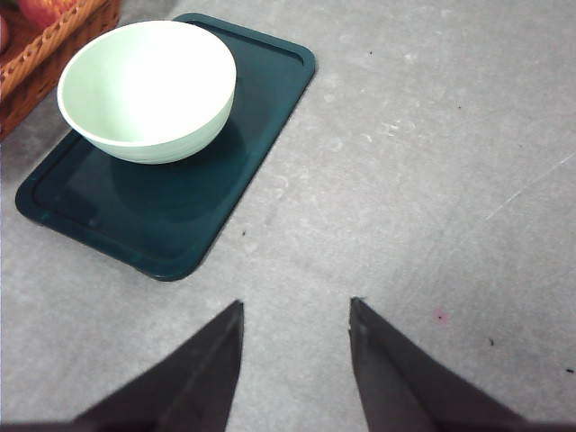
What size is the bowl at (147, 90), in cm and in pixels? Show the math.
True span ≈ 12.3 cm
Opposite edges: (57, 92), (233, 92)
Span in the image = 233 − 57 = 176 px
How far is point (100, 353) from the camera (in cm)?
27.9
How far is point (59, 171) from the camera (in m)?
0.343
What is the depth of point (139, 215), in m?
0.324
